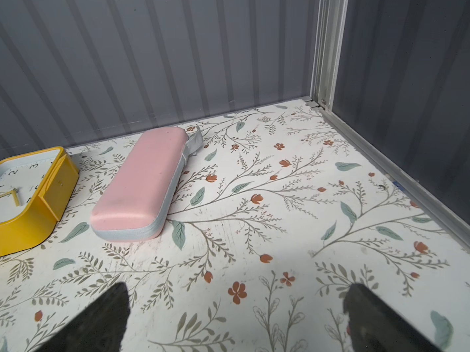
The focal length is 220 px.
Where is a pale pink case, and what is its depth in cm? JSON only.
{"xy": [129, 210], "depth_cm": 22.8}
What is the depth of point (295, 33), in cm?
42.3
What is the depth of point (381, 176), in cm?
29.2
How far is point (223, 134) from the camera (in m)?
0.41
